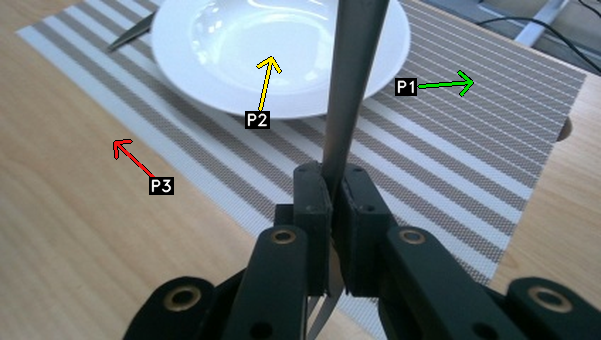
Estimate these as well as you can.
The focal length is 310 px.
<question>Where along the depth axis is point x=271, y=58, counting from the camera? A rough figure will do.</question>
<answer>Looks like 11 inches.</answer>
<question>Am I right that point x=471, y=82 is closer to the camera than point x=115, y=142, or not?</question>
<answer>No</answer>
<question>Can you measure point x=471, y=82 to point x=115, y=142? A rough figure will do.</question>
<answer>I get 12 inches.</answer>
